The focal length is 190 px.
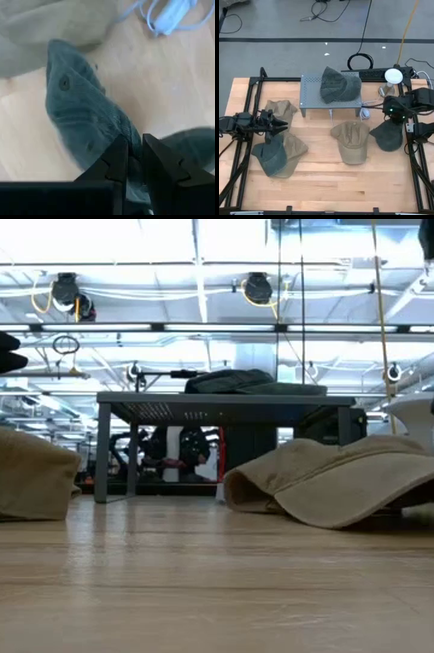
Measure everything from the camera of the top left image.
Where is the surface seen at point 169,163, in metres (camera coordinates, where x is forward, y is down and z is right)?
(0.068, 0.020, 0.022)

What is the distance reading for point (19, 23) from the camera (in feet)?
0.82

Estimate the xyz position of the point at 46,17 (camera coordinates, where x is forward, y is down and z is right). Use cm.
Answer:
(24.4, -11.2, -7.6)

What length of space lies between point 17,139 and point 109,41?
213mm

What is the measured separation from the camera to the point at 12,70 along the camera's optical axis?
0.949 feet

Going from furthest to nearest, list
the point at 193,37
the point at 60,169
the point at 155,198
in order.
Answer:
the point at 60,169 → the point at 193,37 → the point at 155,198

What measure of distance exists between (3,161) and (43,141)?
0.08 metres

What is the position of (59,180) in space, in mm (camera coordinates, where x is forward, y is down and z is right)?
(333, 125, -81)

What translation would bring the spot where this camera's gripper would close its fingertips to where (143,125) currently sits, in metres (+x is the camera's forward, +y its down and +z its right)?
(0.205, 0.010, 0.044)

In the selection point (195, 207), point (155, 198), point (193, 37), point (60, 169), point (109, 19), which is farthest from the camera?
point (60, 169)

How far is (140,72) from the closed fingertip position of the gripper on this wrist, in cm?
20.5

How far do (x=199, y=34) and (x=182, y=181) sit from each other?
28.8 centimetres

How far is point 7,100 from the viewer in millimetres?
303

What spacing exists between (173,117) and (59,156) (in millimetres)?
199

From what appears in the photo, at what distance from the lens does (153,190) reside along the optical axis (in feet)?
0.26

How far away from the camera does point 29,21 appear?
24.8 cm

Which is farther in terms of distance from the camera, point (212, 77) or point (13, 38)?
point (212, 77)

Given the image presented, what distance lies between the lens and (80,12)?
0.24 m

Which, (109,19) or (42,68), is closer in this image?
(109,19)

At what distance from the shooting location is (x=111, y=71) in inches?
11.61

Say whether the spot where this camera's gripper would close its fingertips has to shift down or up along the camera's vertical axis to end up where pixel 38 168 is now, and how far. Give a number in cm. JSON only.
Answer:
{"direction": "down", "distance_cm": 8.4}

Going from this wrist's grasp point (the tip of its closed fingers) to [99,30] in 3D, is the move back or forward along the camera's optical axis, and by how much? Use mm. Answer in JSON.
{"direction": "forward", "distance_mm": 140}

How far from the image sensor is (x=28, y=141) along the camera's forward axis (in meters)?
0.32

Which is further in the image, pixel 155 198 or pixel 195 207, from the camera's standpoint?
pixel 155 198

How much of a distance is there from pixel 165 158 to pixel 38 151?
0.950 ft

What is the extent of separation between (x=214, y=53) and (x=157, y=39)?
9.3 cm

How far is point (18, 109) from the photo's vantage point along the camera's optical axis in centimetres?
30.6
